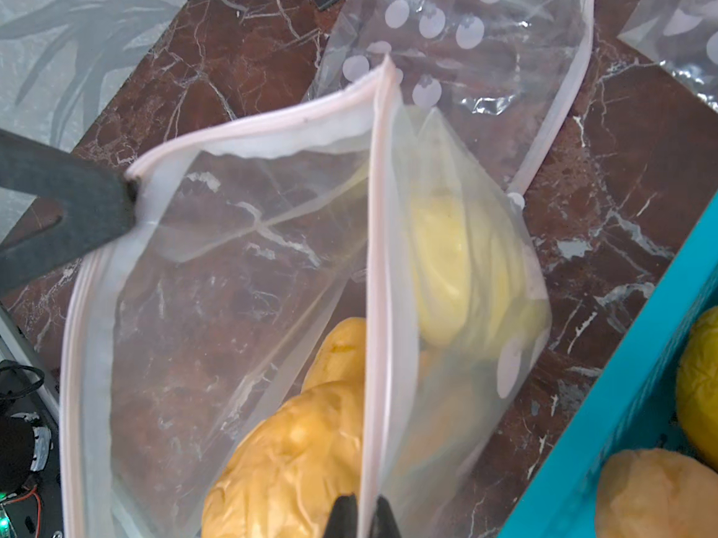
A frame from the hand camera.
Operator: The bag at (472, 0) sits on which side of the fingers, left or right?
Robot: Right
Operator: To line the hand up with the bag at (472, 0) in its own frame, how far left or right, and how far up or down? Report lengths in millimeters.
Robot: Right by 99 millimeters, then up by 127 millimeters
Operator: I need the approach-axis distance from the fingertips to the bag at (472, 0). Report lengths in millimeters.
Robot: 372 millimeters
